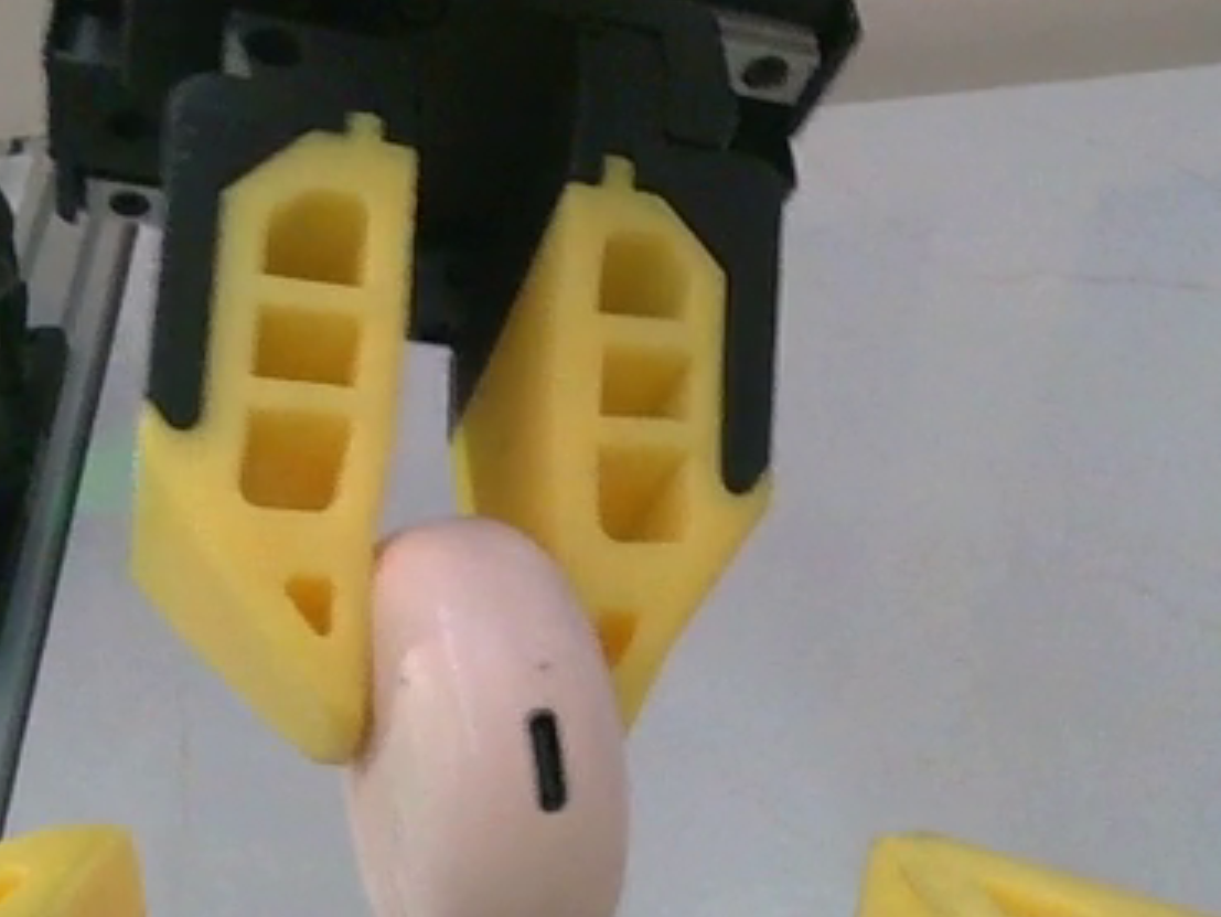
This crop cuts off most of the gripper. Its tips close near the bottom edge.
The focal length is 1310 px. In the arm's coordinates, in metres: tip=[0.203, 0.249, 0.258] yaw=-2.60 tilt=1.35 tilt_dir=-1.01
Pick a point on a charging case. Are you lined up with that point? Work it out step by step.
Charging case: at (484, 776)
Spot straight below the gripper: below the picture
Error right in the picture ~ -0.002 m
Error up in the picture ~ 0.015 m
Picture right, in the arm's axes = (cos(yaw), sin(yaw)) = (cos(-2.60), sin(-2.60)) = (-0.857, -0.516)
Picture up, in the arm's axes = (-sin(yaw), cos(yaw)) = (0.516, -0.857)
Move = error right * picture right + error up * picture up = -0.002 * (-0.857, -0.516) + 0.015 * (0.516, -0.857) = (0.009, -0.012) m
Goal = tip + move = (0.203, 0.249) + (0.009, -0.012) = (0.212, 0.237) m
Distance to move = sqrt(0.009**2 + (-0.012)**2) = 0.015 m
Lined up (within 0.02 m)? 0.015 < 0.02, so yes
